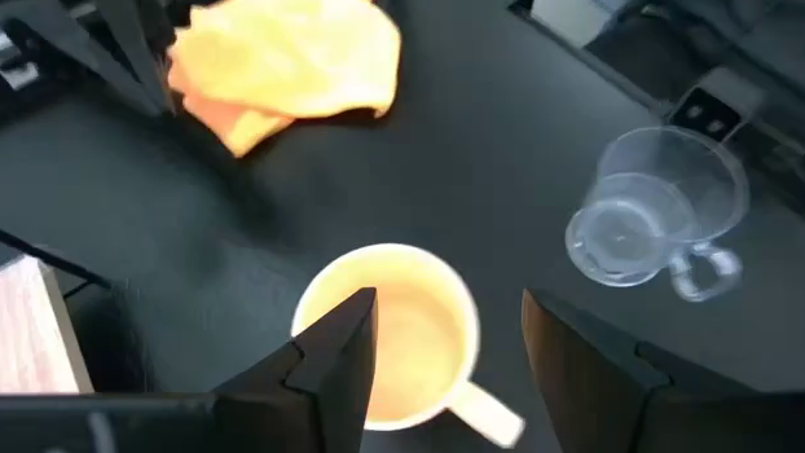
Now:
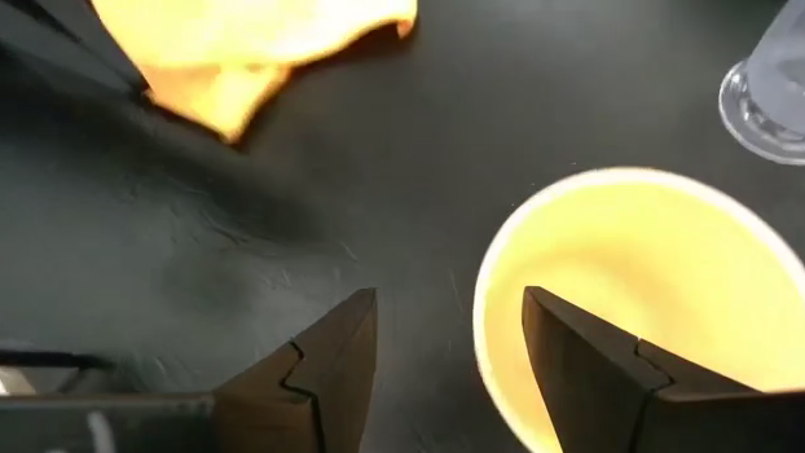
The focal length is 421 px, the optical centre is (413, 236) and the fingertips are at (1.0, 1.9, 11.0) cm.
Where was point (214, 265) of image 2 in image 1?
[202, 242]
